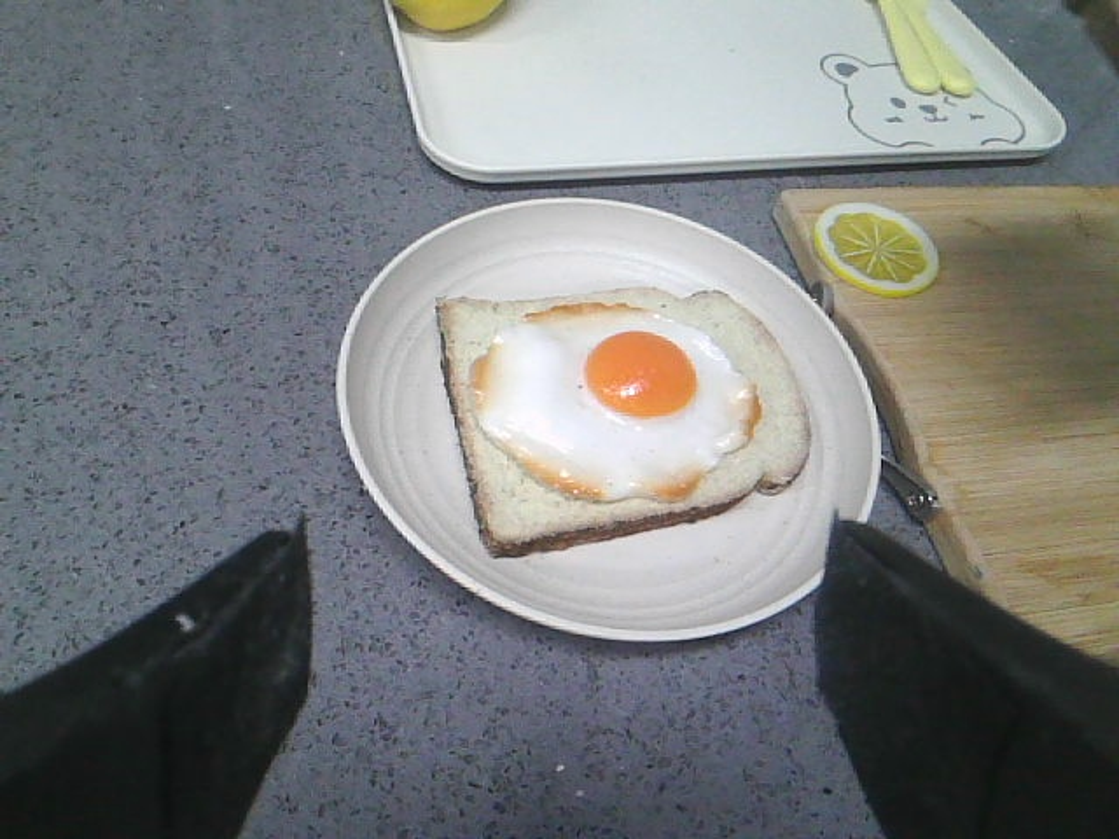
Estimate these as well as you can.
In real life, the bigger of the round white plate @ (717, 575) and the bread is the round white plate.
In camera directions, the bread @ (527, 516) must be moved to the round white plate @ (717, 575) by 6.5 cm right, 2.2 cm down and 1.1 cm forward.
